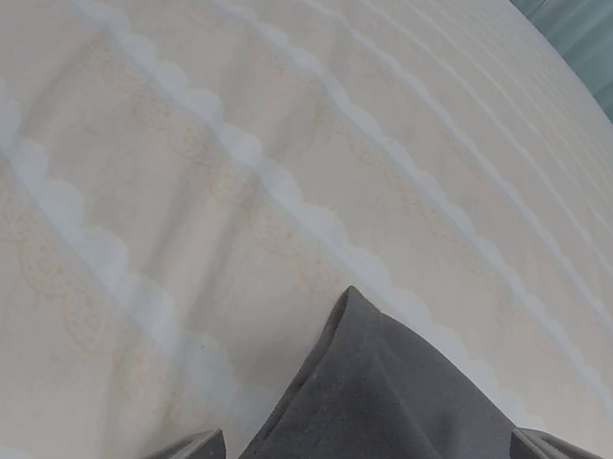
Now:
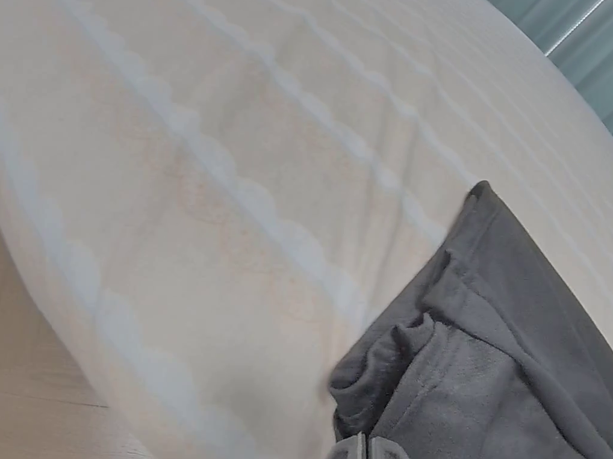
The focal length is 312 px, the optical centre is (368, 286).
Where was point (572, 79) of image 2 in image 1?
[560, 46]
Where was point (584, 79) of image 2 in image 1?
[576, 45]
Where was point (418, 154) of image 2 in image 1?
[239, 242]
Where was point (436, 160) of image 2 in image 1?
[278, 241]
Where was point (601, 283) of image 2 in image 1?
[574, 354]
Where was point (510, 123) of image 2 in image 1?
[458, 122]
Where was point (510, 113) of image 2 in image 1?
[461, 105]
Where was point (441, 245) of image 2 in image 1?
[254, 426]
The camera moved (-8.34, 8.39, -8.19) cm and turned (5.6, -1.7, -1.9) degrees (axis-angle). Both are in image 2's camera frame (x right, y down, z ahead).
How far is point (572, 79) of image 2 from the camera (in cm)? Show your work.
In image 1: (560, 46)
Lens distortion: too large to triangulate
Depth by eye ~ 106.3 cm
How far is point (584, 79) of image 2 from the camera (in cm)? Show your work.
In image 1: (576, 45)
Lens distortion: too large to triangulate
Depth by eye ~ 102.8 cm
